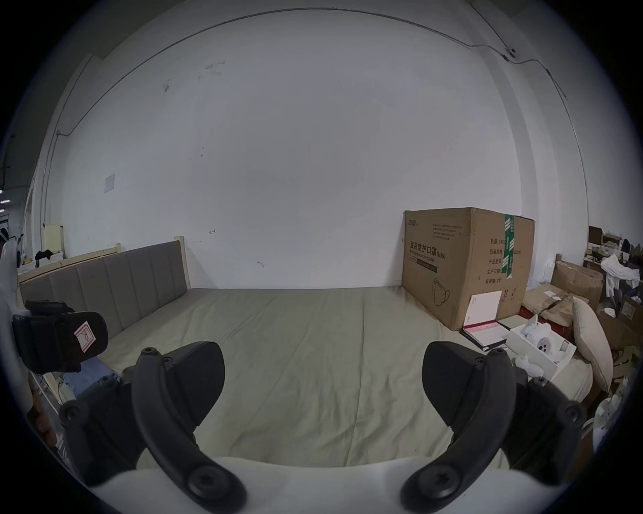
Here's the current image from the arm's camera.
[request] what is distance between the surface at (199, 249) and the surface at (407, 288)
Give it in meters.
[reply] 1.416 m
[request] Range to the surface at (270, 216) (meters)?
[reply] 1.121 m
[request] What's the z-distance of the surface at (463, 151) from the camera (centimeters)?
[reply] 100.8 cm
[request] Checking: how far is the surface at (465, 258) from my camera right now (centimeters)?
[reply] 58.8 cm
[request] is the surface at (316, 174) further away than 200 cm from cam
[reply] no
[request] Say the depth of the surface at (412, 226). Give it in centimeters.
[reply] 105.1 cm
